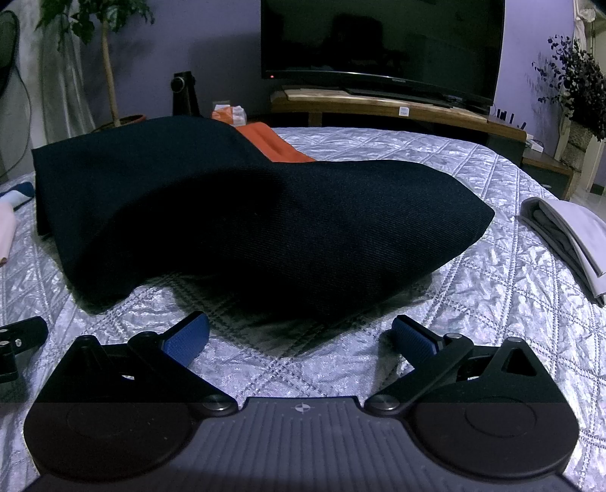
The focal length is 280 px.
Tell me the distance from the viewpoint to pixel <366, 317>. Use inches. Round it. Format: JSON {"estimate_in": 6}
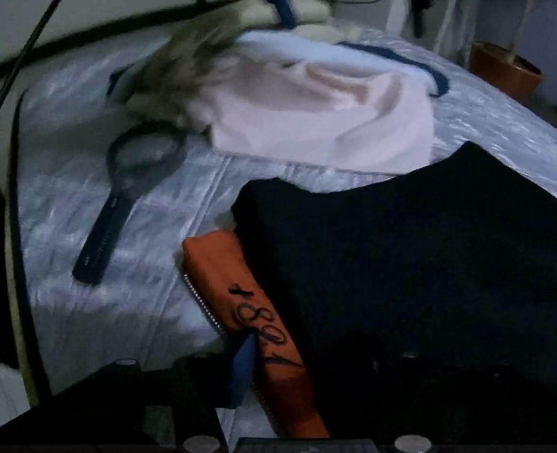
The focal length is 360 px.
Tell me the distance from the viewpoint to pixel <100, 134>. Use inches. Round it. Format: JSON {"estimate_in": 11}
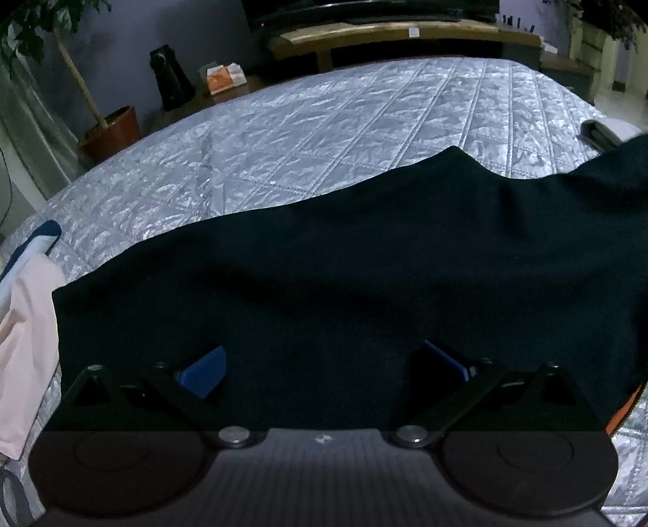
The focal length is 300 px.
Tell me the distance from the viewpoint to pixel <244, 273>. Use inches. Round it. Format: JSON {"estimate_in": 7}
